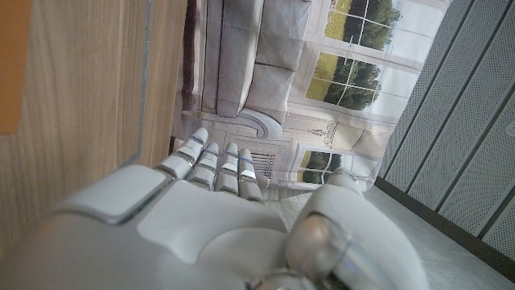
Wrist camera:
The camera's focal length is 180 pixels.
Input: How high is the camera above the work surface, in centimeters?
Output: The camera is at 16.5 cm.
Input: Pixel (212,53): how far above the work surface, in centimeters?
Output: It's 9.2 cm up.
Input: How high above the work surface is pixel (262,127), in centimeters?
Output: Its height is 32.0 cm.
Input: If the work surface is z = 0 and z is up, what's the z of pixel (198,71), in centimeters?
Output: It's 5.7 cm up.
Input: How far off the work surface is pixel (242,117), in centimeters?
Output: It's 23.6 cm up.
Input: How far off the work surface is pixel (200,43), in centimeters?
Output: It's 5.0 cm up.
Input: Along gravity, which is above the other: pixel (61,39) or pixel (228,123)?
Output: Pixel (228,123) is higher.
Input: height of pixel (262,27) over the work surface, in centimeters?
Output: Its height is 23.2 cm.
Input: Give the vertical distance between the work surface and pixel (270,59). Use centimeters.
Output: It's 28.7 cm up.
